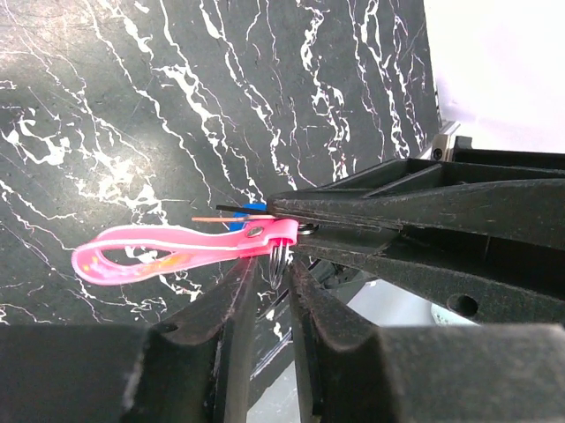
Q: Is the distance from the camera to the point at (x=511, y=252) greater than the distance to the point at (x=150, y=128)? Yes or no?
A: no
Q: Depth check: which is nearer the camera, the point at (x=375, y=170) or the point at (x=86, y=188)? Answer in a sentence.
A: The point at (x=375, y=170) is closer.
Q: Depth reading at the point at (x=197, y=48)? Answer in a sentence.
A: That's 12.8 in.
